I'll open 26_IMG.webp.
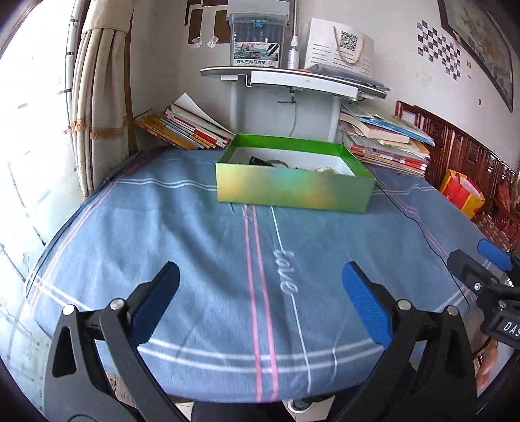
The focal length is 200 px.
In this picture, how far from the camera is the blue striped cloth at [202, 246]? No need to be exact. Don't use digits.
twenty-six centimetres
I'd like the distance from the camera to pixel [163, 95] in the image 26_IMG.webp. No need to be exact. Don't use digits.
fifty-eight centimetres
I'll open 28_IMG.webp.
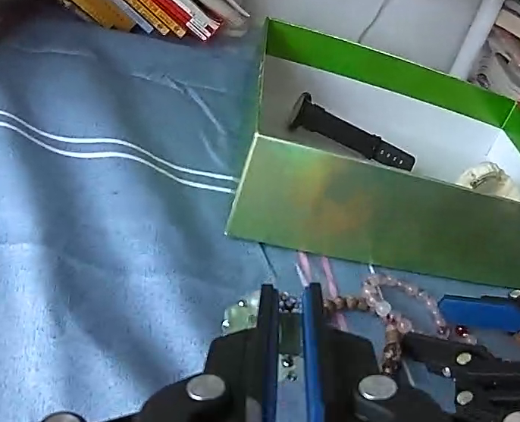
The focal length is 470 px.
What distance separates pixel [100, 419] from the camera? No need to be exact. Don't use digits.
seventeen centimetres
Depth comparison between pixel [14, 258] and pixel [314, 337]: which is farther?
pixel [14, 258]
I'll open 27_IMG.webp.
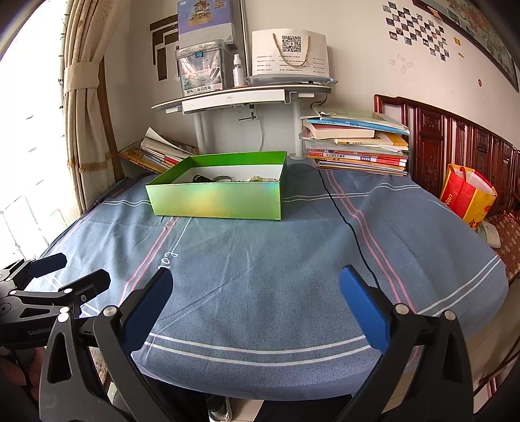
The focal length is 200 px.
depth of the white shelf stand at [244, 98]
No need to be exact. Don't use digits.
forty centimetres
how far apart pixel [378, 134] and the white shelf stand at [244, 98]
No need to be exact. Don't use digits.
thirty-eight centimetres
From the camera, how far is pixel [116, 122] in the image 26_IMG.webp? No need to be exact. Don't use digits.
thirty-six centimetres
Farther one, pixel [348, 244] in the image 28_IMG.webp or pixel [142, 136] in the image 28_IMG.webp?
pixel [142, 136] in the image 28_IMG.webp
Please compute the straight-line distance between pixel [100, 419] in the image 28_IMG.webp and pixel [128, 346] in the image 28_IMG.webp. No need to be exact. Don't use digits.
four centimetres
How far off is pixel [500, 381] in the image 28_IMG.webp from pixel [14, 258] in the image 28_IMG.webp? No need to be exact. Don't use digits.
twenty-four centimetres
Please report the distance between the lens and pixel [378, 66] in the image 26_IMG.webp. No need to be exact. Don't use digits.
fifty-four centimetres
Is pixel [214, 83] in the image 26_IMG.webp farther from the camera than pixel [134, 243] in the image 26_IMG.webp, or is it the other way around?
pixel [214, 83] in the image 26_IMG.webp
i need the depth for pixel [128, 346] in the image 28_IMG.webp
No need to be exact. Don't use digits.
twenty centimetres
